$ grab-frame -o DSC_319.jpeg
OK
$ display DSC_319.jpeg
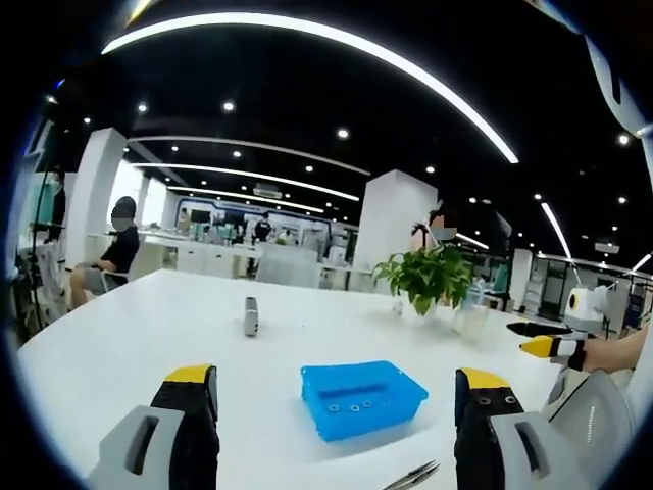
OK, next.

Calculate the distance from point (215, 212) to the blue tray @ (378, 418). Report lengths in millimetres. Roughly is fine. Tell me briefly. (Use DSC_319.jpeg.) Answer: Looks like 5594 mm.
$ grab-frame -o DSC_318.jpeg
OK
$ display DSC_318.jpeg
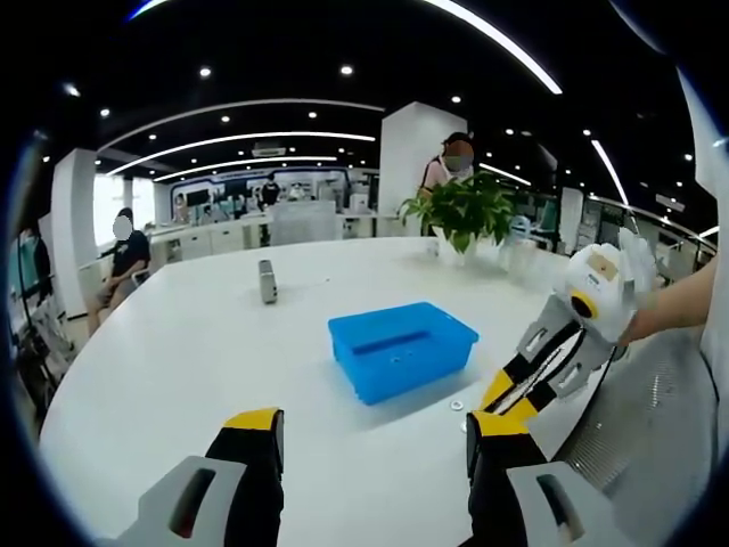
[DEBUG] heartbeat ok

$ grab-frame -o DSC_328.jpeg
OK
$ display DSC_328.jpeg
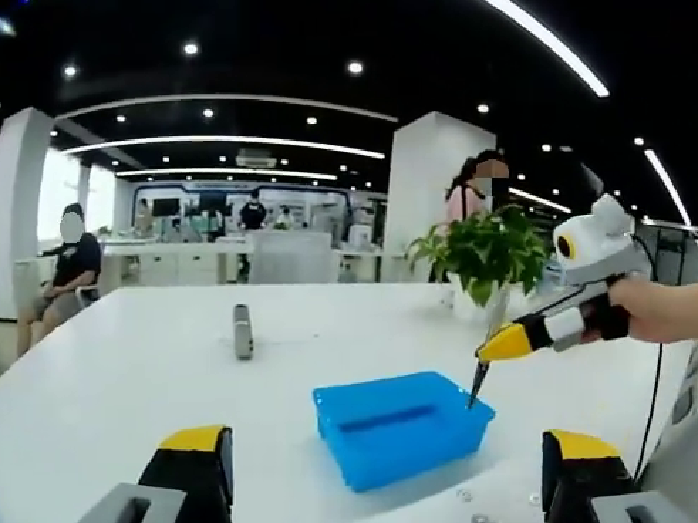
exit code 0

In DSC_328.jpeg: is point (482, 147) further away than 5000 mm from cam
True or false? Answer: False
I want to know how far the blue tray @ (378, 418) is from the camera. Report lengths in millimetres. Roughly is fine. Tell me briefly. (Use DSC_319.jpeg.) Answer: 227 mm from the camera.
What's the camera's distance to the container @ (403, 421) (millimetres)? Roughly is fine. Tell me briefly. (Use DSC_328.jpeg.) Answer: It's 324 mm away.
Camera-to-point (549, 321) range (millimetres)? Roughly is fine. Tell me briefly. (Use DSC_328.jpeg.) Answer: Looks like 203 mm.
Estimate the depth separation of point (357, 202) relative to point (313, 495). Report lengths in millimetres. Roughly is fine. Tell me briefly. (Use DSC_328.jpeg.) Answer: by 4867 mm
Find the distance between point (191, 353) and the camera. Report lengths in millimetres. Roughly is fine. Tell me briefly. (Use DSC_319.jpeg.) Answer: About 318 mm from the camera.
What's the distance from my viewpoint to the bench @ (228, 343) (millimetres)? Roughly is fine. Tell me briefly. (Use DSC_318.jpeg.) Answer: 331 mm or so.
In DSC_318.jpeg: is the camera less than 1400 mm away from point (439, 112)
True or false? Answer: False
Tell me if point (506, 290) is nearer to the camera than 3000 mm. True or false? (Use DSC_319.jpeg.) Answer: True
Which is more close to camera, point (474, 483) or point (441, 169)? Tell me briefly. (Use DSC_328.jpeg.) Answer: It's point (474, 483).
